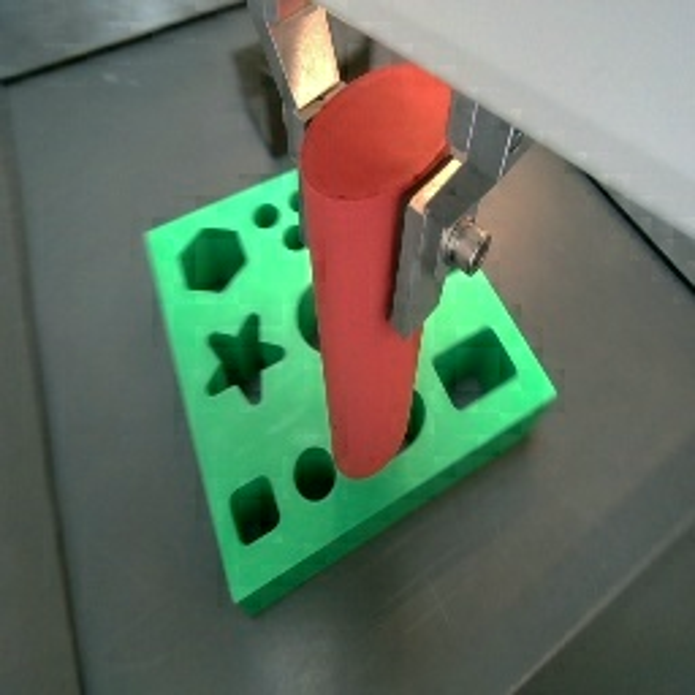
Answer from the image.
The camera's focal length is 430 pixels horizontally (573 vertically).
- How far is pixel (172,509) from me, looking through this camera?
[1] 1442 millimetres
[2] 303 millimetres
[3] 661 millimetres
- 2
- From this vantage point, how far off is pixel (367,142)?
[1] 123 millimetres
[2] 210 millimetres
- 1
- How far does pixel (63,215) lie from the point of view of this shot?
[1] 693 millimetres
[2] 248 millimetres
[3] 414 millimetres
[4] 1159 millimetres
- 3
